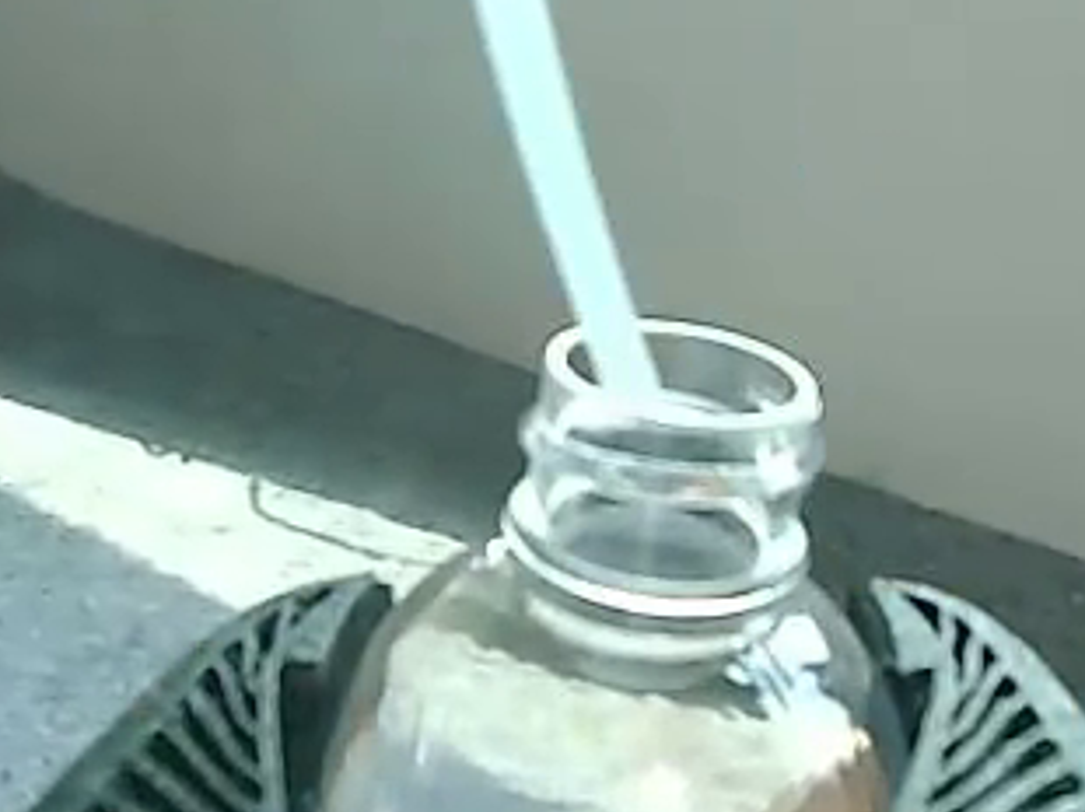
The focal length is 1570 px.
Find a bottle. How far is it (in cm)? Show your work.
Pixel: (603, 761)
Edges: (337, 733), (869, 733)
Size in the image = 869 - 337 = 532 px
Physical size ~ 3.7 cm
Depth = focal length * physical size / size in the image = 1570 * 3.7 / 532 = 10.9 cm
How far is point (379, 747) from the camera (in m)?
0.109
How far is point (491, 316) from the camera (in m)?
0.630
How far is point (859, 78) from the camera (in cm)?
51.5
